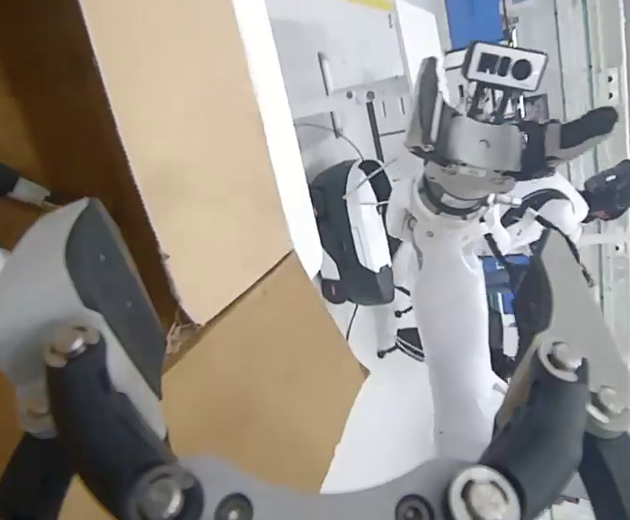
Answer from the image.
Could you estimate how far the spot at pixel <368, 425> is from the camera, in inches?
107.2 inches
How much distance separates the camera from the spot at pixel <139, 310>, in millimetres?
107 millimetres
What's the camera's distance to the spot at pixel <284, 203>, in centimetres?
66.0 centimetres
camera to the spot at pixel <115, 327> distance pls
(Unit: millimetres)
89 millimetres
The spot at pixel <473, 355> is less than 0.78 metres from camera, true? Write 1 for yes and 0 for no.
1
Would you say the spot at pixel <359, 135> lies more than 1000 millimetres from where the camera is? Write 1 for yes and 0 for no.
1
